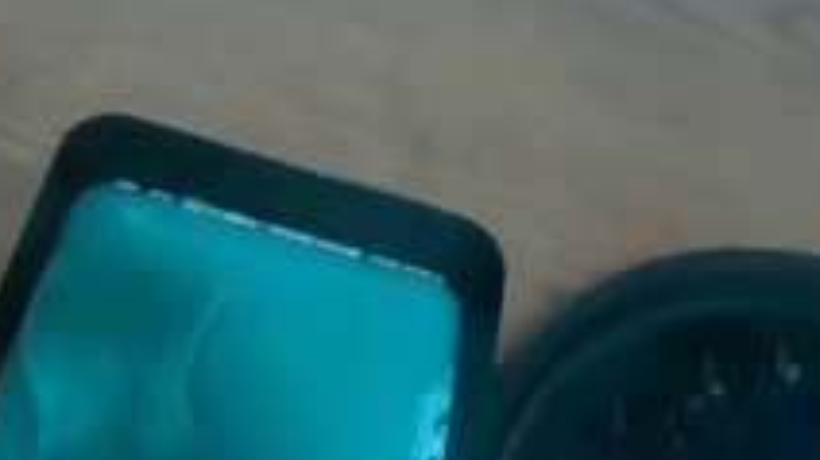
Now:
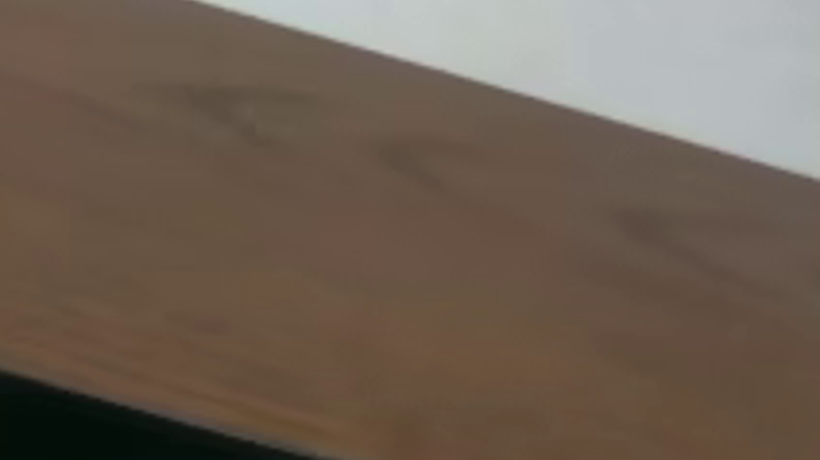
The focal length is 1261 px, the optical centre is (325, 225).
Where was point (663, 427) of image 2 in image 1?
[600, 144]
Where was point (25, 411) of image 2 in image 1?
[182, 147]
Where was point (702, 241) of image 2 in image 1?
out of view
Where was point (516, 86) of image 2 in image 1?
out of view
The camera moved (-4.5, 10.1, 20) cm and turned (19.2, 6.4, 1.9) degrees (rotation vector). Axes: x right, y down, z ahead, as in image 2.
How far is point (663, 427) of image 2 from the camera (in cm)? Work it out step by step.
Same point in image 1: (600, 144)
Lens distortion: small
Corrected for the turn = (600, 144) rotated by (-19.2, -6.4, -1.9) degrees = (465, 566)
Shift in x = 465 - 663 = -198 px
Pixels from centre = 465 - 325 = 140 px
Depth = (focal length * move right - pixels from centre * move ahead) / shift = (1261 * (-4.5) - 140 * 20) / (-198) = (-5674.5 - 2800) / (-198) = -8474.5 / (-198) = 42.8 cm
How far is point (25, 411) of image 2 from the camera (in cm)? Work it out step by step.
Same point in image 1: (182, 147)
Lens distortion: small
Corrected for the turn = (182, 147) rotated by (-19.2, -6.4, -1.9) degrees = (32, 589)
Shift in y = 589 - 411 = 178 px
Pixels from centre = 589 - 225 = 364 px
Depth = (focal length * move down - pixels from centre * move ahead) / shift = (1261 * 10.1 - 364 * 20) / 178 = (12736.1 - 7280) / 178 = 5456.1 / 178 = 30.7 cm
